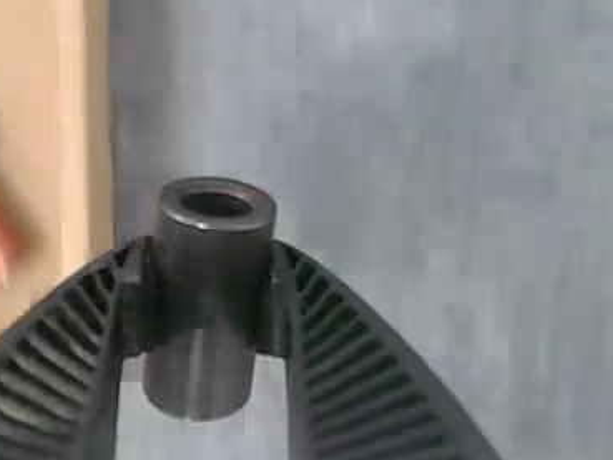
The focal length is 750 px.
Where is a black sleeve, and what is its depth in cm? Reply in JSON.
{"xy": [205, 351], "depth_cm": 12.0}
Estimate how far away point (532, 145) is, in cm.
18.6
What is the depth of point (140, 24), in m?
0.194
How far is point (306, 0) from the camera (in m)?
0.194
